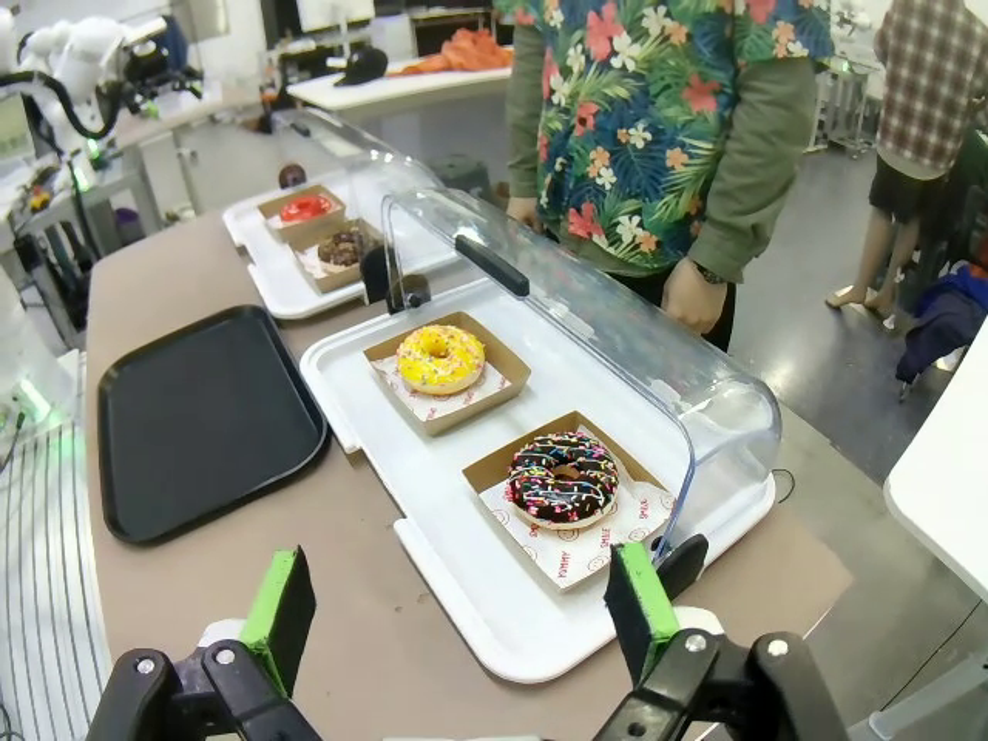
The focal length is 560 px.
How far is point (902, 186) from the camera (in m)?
1.53
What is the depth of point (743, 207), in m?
0.61
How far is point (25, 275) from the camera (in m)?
1.70
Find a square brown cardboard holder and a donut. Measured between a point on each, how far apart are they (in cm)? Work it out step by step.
Square brown cardboard holder: pixel (499, 354), depth ≈ 61.0 cm
Donut: pixel (564, 474), depth ≈ 45.9 cm
Gap across the image ≈ 11.9 cm
Depth gap = 61.0 − 45.9 = 15.1 cm
Straight-line distance = √(gap across the image² + depth gap²) = √(11.9² + 15.1²) = 19.2 cm
